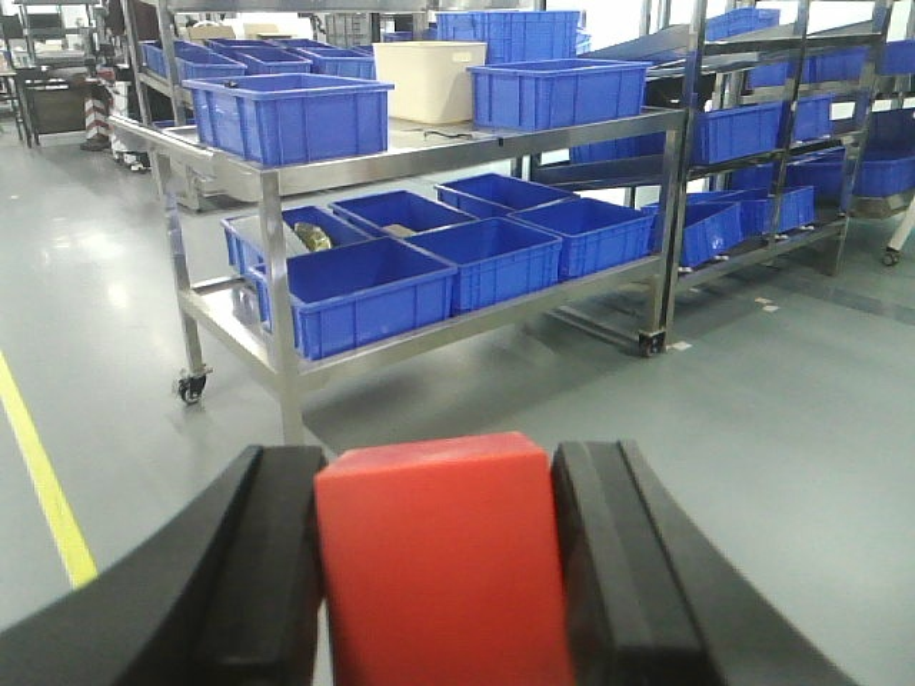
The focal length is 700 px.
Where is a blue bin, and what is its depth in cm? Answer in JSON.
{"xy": [532, 96], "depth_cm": 194.7}
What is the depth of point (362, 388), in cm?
237.9
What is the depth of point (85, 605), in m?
0.070
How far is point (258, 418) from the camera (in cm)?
218.8
